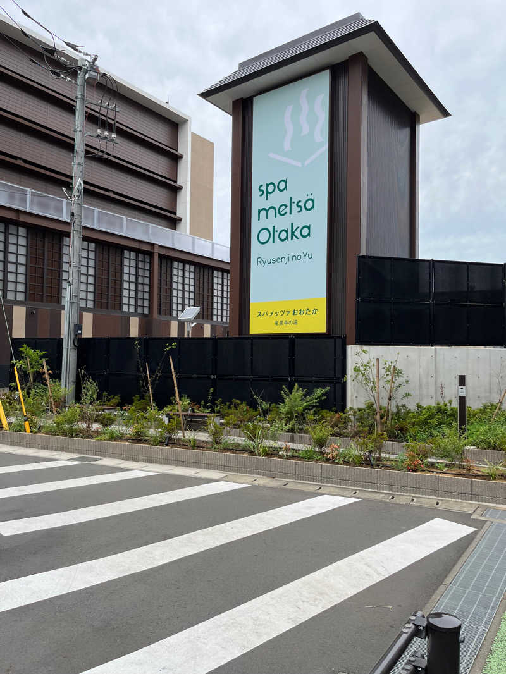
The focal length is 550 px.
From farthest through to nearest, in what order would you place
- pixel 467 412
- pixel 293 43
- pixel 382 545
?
1. pixel 293 43
2. pixel 467 412
3. pixel 382 545

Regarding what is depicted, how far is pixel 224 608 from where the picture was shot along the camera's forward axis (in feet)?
15.6

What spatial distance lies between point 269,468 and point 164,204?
166ft

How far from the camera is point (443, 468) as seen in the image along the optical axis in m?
9.80

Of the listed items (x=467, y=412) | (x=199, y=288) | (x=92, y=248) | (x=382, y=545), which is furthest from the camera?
(x=199, y=288)

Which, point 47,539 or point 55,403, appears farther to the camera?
point 55,403

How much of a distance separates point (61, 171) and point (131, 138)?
9362 millimetres

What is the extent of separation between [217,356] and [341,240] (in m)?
6.45

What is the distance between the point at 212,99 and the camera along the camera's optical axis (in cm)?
2369

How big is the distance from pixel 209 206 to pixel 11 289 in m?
34.5

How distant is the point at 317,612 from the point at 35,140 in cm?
4750

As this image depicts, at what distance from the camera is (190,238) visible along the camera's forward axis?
41594 millimetres

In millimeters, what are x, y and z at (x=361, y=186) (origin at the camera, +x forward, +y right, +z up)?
(19656, 3848, 5352)

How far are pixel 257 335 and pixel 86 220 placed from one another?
17418 mm

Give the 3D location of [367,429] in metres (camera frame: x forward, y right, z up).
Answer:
(13.27, 2.73, -2.22)

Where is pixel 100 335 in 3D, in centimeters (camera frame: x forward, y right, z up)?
(3509, -967, 10)

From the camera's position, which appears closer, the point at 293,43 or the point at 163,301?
the point at 293,43

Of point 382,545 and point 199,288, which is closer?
point 382,545

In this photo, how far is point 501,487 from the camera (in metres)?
8.61

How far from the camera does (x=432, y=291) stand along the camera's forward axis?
1655 cm

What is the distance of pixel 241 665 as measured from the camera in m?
3.87

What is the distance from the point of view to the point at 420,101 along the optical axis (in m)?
23.9

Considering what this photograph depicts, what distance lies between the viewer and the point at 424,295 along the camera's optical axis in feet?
54.2
